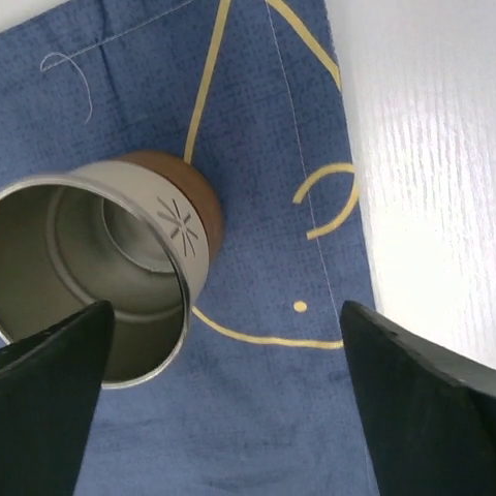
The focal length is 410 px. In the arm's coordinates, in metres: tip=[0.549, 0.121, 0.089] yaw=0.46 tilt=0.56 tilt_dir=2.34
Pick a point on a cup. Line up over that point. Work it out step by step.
Cup: pixel (123, 231)
Where the gripper would land: (249, 255)
Gap right in the image ≈ -0.062 m
Gap up in the image ≈ 0.010 m
Image right, in the arm's axes = (cos(yaw), sin(yaw)) = (cos(0.46), sin(0.46)) = (0.896, 0.444)
Image up, in the arm's axes = (-sin(yaw), cos(yaw)) = (-0.444, 0.896)
Move = gap right × image right + gap up × image up = -0.062 × (0.896, 0.444) + 0.010 × (-0.444, 0.896) = (-0.060, -0.019) m
Goal = tip + move = (0.549, 0.121) + (-0.060, -0.019) = (0.489, 0.102) m
Length of the move = √((-0.060)² + (-0.019)²) = 0.063 m
Lined up already (within 0.02 m)? 0.063 ≥ 0.02, so no
